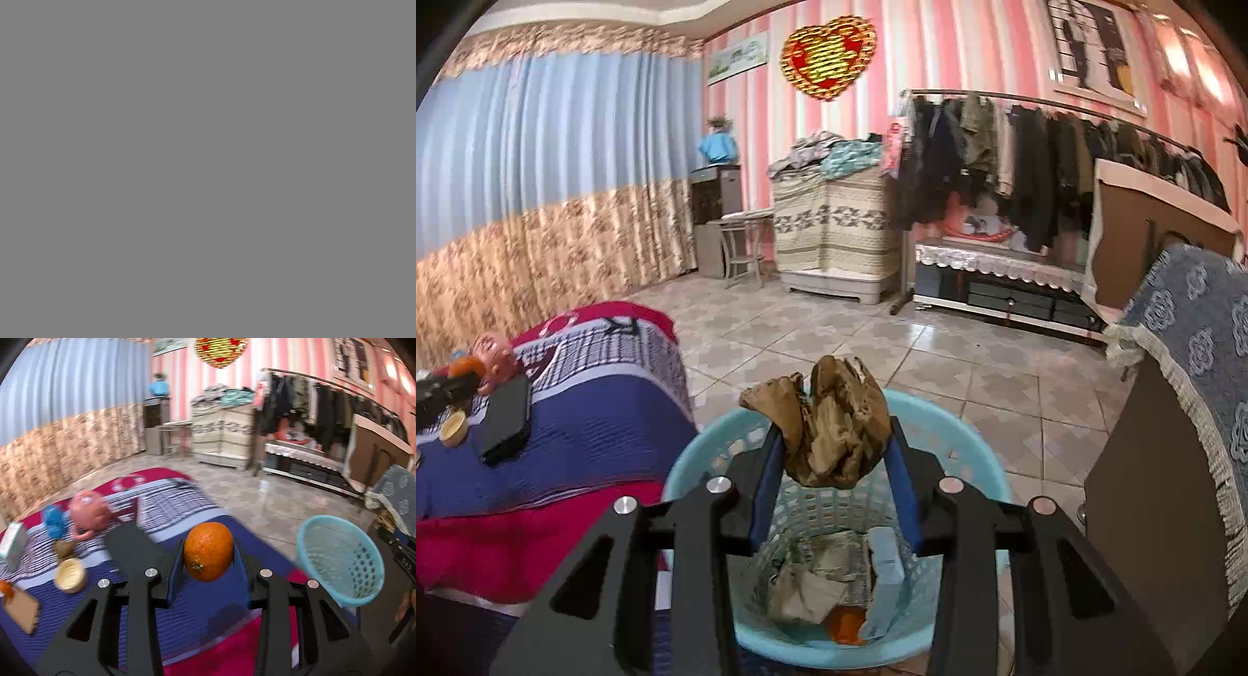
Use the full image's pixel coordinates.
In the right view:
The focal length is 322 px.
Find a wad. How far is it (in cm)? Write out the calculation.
Position in the image: (833, 422)
Opposite edges: (785, 447), (878, 384)
Span in the image = √((878 - 785)² + (447 - 384)²) = 112 px
Physical span ≈ 3.9 cm
Distance = focal length × physical span / span in the image = 322 × 3.9 / 112 = 11.2 cm
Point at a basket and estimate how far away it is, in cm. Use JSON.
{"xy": [962, 442], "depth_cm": 24.6}
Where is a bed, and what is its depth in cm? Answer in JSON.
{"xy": [588, 416], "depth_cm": 24.6}
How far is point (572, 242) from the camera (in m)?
1.778
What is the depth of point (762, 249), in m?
2.600
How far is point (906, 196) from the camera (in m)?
1.501
